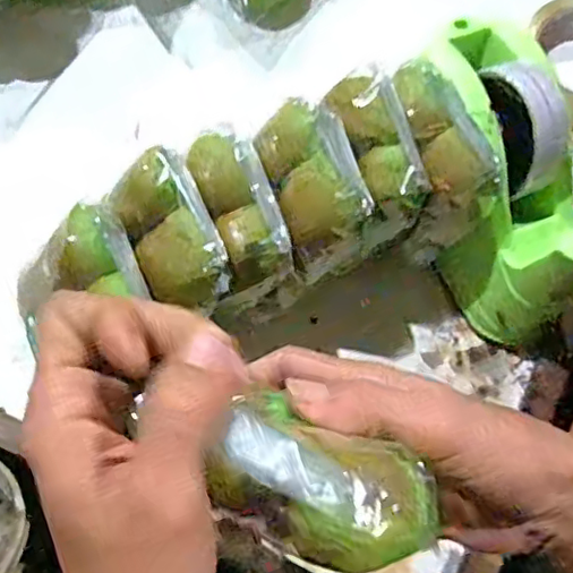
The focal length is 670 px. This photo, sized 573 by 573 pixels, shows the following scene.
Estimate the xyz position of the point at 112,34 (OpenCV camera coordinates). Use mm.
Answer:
(-141, -199, 537)

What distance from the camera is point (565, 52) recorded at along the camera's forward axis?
616 mm

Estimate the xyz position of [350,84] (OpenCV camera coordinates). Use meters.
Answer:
(0.036, -0.123, 0.437)

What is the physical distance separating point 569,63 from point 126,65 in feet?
1.194

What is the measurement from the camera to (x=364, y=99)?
16.73 inches

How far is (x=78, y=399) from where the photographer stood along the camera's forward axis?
198mm

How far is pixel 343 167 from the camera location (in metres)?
0.401

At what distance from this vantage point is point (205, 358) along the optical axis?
0.199 m

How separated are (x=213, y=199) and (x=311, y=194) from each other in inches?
2.29

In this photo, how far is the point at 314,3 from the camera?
0.584m

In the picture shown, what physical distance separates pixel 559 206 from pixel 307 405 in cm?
29.2

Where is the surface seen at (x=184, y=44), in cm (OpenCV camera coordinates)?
(-8.4, -19.1, 54.5)

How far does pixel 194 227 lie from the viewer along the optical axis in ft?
1.238

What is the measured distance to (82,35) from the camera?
1.760 ft

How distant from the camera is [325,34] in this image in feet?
1.887
